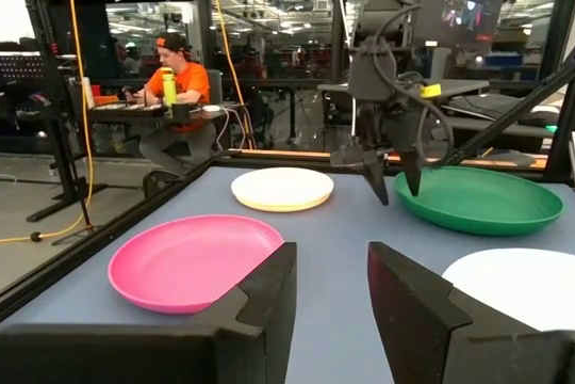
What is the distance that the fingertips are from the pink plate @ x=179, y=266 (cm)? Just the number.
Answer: 34.5
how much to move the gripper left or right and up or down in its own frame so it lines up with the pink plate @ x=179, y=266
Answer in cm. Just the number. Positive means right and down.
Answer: (-15.4, 16.4)
